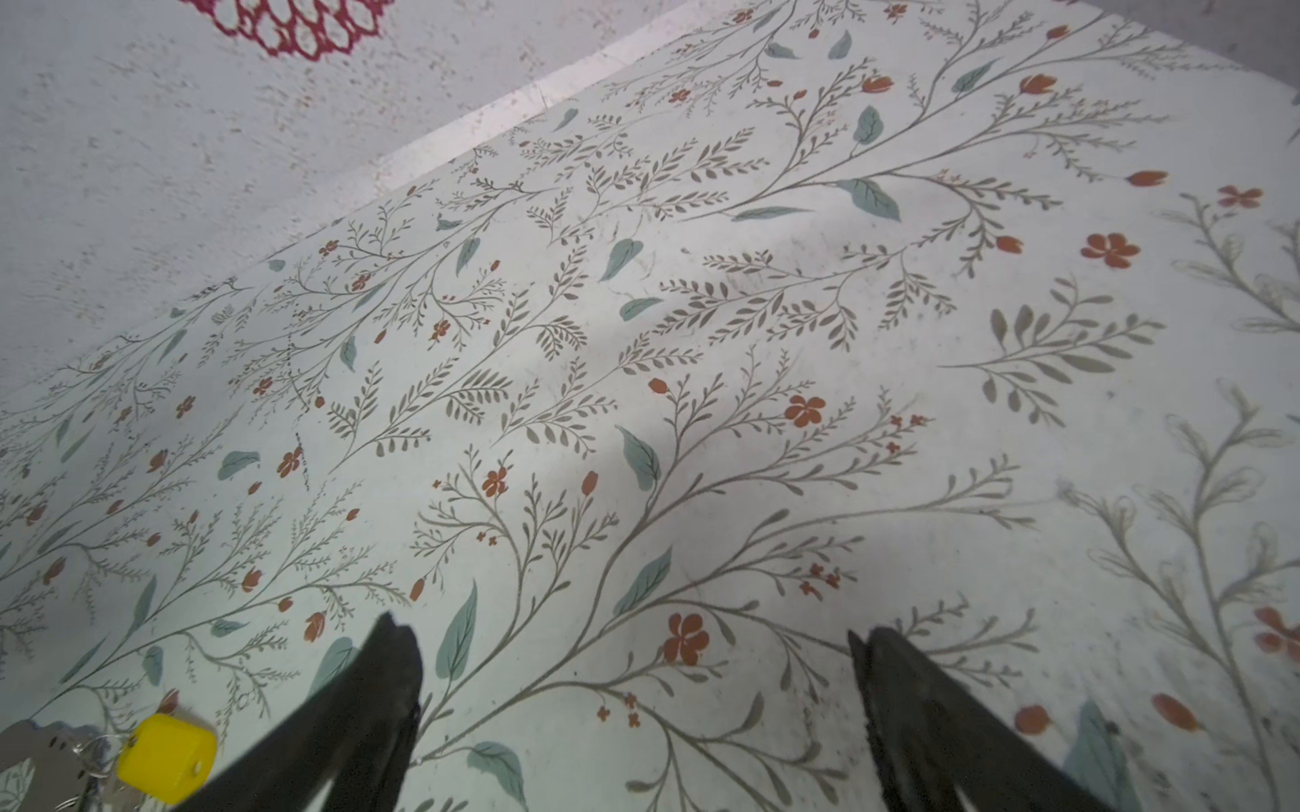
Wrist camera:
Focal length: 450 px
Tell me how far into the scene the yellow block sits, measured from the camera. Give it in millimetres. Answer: 187
